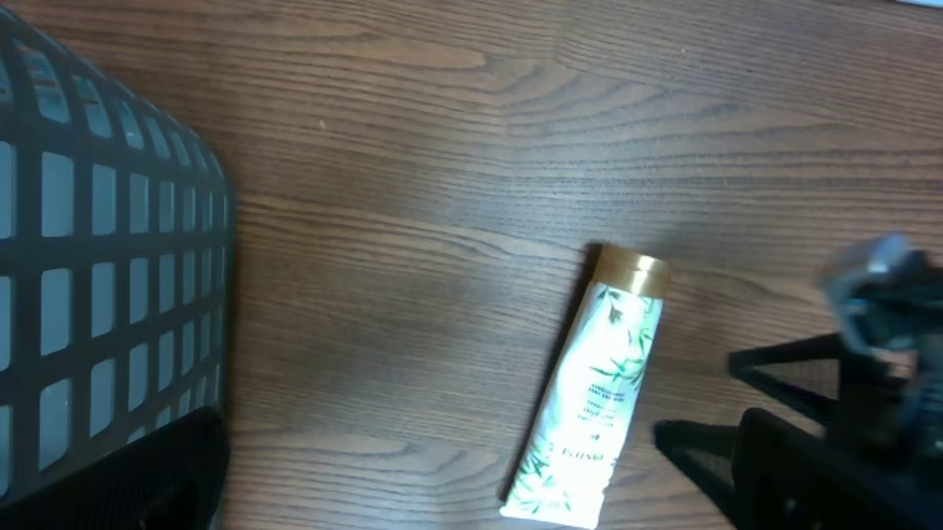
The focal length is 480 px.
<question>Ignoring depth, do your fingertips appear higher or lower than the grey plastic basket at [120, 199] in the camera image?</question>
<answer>Lower</answer>
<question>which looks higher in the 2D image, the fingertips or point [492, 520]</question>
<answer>The fingertips</answer>
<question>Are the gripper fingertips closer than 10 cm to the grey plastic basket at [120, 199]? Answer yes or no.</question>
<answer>No</answer>
